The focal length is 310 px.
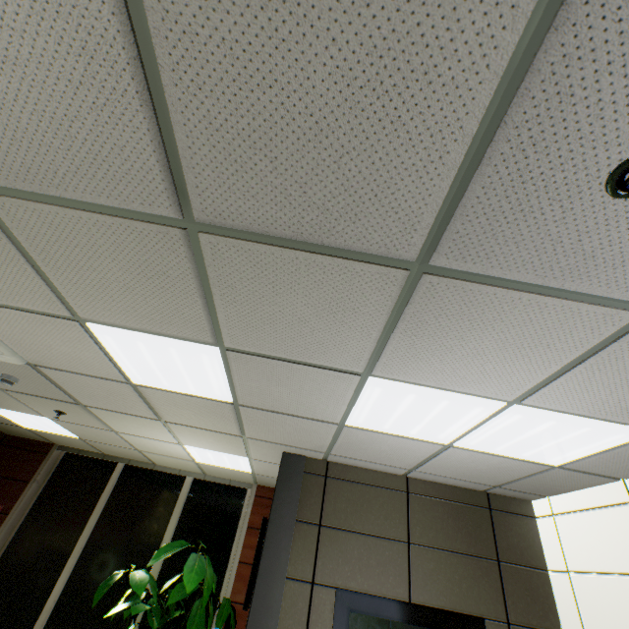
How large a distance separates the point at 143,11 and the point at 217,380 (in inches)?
88.2

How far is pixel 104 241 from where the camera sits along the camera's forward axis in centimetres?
153

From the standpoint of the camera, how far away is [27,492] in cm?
562

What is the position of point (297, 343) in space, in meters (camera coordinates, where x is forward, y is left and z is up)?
(1.96, 0.11, -0.18)

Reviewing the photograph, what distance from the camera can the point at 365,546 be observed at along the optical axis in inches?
135

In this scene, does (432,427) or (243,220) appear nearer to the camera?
(243,220)

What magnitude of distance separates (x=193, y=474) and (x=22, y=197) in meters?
6.00

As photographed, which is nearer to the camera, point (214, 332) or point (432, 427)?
point (214, 332)

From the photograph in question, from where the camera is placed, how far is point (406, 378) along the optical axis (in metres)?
2.08

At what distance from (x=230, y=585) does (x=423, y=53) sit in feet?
22.6

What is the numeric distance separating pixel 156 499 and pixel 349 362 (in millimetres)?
5950

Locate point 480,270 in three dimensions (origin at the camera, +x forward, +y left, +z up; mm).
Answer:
(1306, -688, 182)

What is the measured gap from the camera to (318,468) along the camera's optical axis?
12.7 ft

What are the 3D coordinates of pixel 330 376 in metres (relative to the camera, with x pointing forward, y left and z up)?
(2.23, -0.11, -0.44)

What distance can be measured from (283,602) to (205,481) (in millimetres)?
3618

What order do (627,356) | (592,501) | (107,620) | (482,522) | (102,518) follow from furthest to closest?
(102,518) > (107,620) > (482,522) > (592,501) > (627,356)

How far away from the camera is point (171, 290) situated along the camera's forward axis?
1744 mm

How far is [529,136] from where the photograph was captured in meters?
0.91

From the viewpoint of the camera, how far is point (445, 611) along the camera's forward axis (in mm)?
3146

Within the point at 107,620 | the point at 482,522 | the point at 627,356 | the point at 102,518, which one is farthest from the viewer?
the point at 102,518

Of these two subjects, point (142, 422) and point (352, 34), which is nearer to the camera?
point (352, 34)

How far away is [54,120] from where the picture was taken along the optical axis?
1097 mm

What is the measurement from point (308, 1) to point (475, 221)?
82cm
